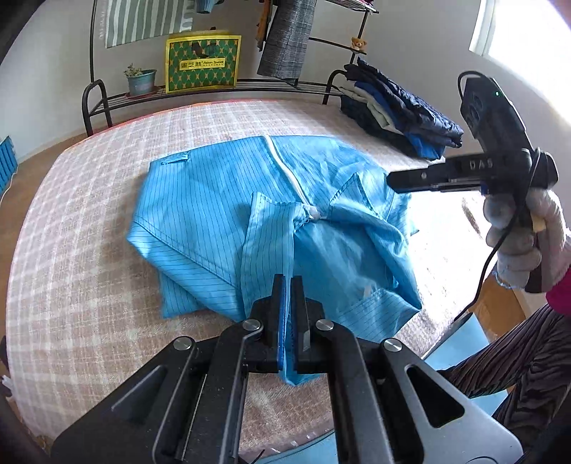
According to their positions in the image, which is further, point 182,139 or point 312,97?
point 312,97

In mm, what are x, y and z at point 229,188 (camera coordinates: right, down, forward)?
(-65, -44, 245)

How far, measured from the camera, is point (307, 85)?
3.847 ft

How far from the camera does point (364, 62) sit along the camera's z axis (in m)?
0.450

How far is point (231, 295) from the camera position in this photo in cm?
17.5

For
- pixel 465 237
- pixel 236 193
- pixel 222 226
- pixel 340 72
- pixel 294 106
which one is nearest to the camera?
pixel 222 226

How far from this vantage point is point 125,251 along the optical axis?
20.8 centimetres

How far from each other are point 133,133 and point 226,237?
1.341 ft

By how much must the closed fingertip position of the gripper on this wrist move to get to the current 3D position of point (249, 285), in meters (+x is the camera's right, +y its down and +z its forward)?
(-0.030, 0.014, 0.047)

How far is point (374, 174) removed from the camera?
0.288 meters

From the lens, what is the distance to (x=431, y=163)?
52.3 cm

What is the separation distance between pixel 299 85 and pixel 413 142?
959 millimetres

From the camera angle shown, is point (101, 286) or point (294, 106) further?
point (294, 106)

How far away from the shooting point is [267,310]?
0.307 ft

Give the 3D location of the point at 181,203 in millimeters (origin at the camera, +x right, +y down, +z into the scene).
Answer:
(-112, -24, 217)

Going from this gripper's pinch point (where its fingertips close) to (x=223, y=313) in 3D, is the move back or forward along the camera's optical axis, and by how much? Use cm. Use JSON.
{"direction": "forward", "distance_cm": 3.8}

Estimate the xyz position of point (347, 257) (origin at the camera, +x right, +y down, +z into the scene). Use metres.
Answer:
(0.059, 0.030, 0.207)

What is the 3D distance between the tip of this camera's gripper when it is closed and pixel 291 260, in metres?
0.052

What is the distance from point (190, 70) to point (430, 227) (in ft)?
3.430

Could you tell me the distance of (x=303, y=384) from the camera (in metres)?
0.156

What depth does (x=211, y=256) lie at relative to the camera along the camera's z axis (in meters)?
0.187

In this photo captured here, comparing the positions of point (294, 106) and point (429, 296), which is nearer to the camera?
point (429, 296)

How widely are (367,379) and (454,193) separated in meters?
0.568

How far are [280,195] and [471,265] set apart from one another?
1.108ft

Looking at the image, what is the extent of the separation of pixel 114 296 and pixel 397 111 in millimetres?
618

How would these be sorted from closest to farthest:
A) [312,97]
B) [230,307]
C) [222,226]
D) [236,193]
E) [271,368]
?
1. [271,368]
2. [230,307]
3. [222,226]
4. [236,193]
5. [312,97]

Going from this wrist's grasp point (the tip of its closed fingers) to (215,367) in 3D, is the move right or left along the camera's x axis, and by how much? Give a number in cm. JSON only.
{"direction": "left", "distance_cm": 2.2}
